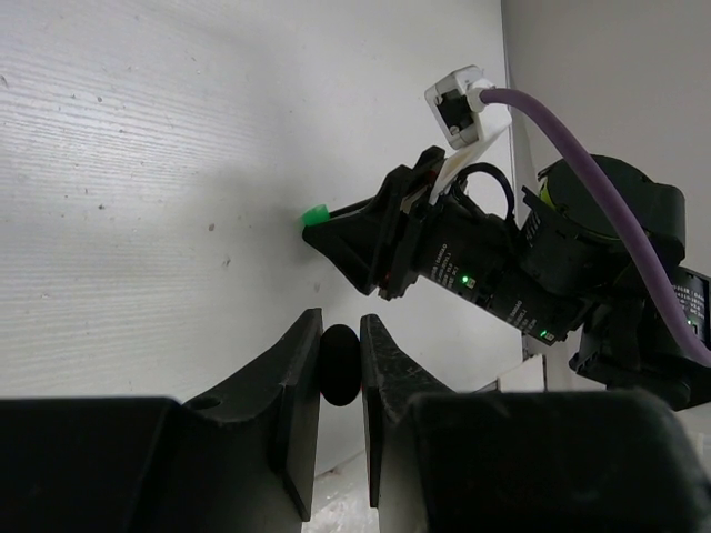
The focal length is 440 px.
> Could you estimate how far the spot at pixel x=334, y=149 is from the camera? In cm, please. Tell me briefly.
39.7 cm.
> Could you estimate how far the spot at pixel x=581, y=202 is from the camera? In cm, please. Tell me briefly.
20.8 cm.
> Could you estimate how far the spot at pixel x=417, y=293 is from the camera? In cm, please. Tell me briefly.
49.3 cm.
